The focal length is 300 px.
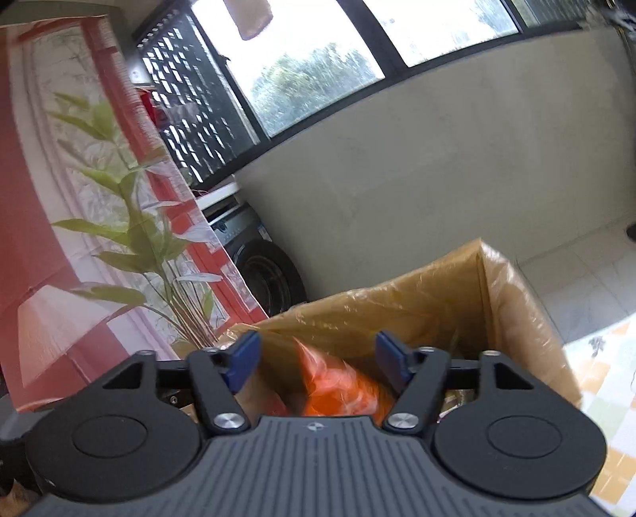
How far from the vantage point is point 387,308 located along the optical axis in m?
0.28

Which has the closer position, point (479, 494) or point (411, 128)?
point (479, 494)

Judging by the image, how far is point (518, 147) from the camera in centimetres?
99.4

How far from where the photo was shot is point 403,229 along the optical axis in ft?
4.29

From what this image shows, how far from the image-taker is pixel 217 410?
2.37 inches

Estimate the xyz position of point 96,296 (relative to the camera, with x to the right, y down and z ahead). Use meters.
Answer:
(-0.430, 0.064, 0.463)

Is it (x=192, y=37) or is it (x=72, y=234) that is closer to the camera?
(x=72, y=234)

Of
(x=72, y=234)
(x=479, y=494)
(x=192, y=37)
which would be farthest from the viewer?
(x=192, y=37)

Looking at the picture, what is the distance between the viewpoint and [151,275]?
588 millimetres

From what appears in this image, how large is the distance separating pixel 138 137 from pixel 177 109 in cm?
87.7

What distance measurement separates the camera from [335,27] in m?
1.09

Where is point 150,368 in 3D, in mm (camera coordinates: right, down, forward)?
(-48, 30, 73)

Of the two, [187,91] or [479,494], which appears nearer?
[479,494]

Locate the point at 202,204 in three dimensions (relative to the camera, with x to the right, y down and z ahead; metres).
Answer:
(-0.473, -0.249, 1.156)

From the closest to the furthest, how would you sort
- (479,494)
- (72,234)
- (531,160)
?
(479,494)
(72,234)
(531,160)

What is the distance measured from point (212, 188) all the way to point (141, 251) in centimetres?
94.4

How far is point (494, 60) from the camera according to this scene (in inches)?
33.68

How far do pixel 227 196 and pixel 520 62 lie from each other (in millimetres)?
1489

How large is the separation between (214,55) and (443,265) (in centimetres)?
165.4

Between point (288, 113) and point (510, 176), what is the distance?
1.11 m

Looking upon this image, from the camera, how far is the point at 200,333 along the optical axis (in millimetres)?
656

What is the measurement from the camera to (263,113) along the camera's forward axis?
138.7cm

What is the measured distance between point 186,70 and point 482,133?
1642 millimetres
